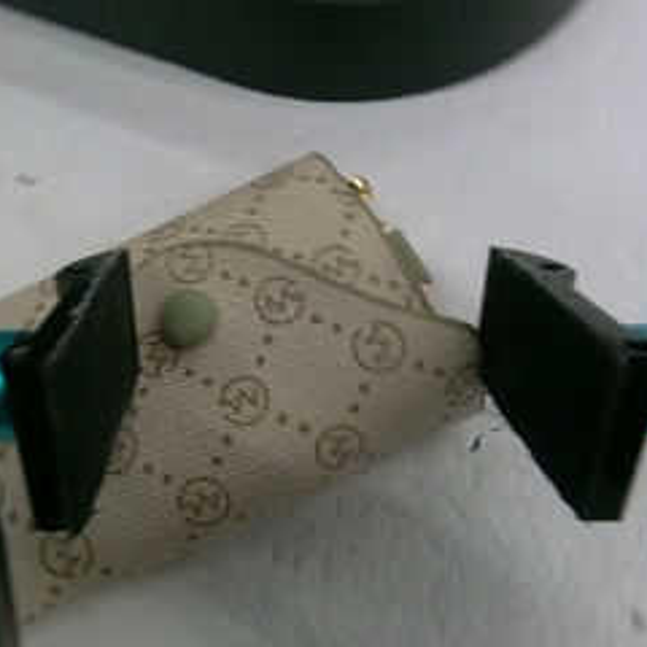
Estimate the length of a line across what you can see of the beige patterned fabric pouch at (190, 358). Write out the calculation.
True size ≈ 5.3 cm
Opposite edges: (134, 242), (266, 513)
Apparent size = √((266 - 134)² + (513 - 242)²) = 301 px
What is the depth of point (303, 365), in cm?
9.4
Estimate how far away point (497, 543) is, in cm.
11.1
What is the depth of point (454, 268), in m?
0.13
